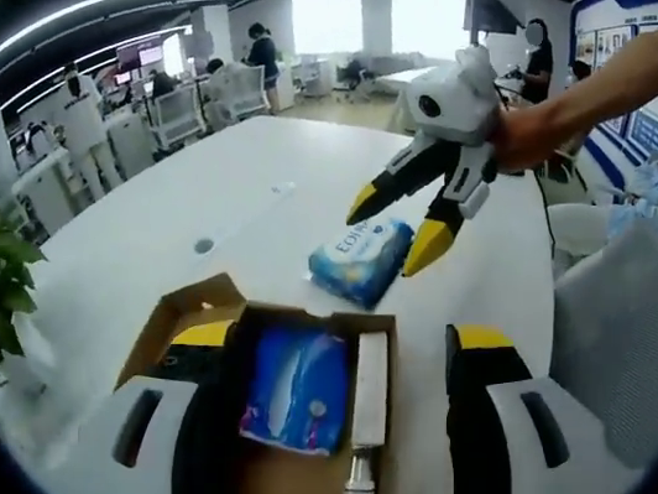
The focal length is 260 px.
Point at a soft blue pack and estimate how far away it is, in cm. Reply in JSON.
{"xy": [356, 268], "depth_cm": 32.7}
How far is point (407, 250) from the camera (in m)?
0.409
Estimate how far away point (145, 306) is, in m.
0.331
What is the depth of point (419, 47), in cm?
396.7
